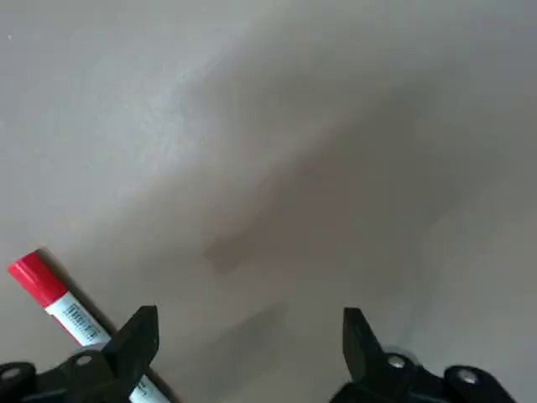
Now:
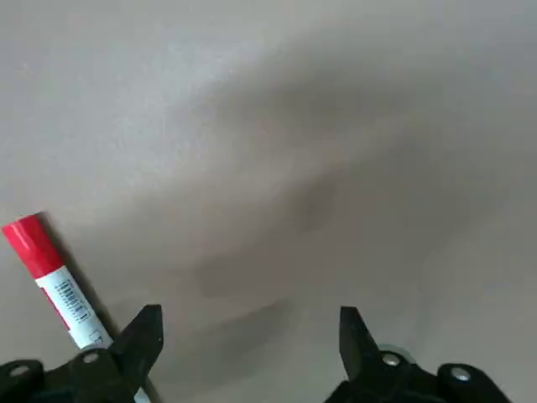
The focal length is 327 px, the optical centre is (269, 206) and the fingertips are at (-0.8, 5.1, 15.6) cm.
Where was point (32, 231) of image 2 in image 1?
[34, 267]
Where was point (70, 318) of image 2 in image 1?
[82, 337]
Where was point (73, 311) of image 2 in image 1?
[83, 331]
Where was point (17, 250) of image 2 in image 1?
[23, 285]
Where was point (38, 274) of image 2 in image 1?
[46, 303]
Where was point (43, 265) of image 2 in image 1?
[49, 295]
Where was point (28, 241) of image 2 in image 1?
[32, 276]
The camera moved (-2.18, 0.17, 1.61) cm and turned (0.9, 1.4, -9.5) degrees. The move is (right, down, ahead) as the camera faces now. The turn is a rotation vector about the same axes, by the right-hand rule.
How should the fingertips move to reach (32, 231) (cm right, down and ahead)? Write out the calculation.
Same point in image 1: (34, 267)
Lens distortion: small
With the camera's turn undone = (34, 267) rotated by (-0.9, -1.4, 9.5) degrees = (14, 232)
Parallax in x = 14 − 32 = -18 px
Pixels from centre = 14 − 269 = -255 px
Depth = (focal length × move right − pixels from centre × move ahead) ÷ parallax = (327 × (-2.18) − (-255) × 1.61) ÷ (-18) = (-712.86 − (-410.55)) ÷ (-18) = -302.31 ÷ (-18) = 16.8 cm
Right of the camera ≈ -12.4 cm
Down from the camera ≈ 1.3 cm
Offset = (right, down, depth) − fingertips = (-12.4, 1.3, 16.8) − (-0.8, 5.1, 15.6) = (-11.6, -3.8, 1.2) cm
If I closed now, would that point be between the fingertips? no
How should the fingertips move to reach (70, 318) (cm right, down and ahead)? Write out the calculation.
Same point in image 1: (82, 337)
Lens distortion: small
With the camera's turn undone = (82, 337) rotated by (-0.9, -1.4, 9.5) degrees = (50, 311)
Parallax in x = 50 − 70 = -20 px
Pixels from centre = 50 − 269 = -219 px
Depth = (focal length × move right − pixels from centre × move ahead) ÷ parallax = (327 × (-2.18) − (-219) × 1.61) ÷ (-20) = (-712.86 − (-352.59)) ÷ (-20) = -360.27 ÷ (-20) = 18.0 cm
Right of the camera ≈ -11.1 cm
Down from the camera ≈ 6.3 cm
Offset = (right, down, depth) − fingertips = (-11.1, 6.3, 18.0) − (-0.8, 5.1, 15.6) = (-10.3, 1.2, 2.4) cm
If I closed now, would that point be between the fingertips? no
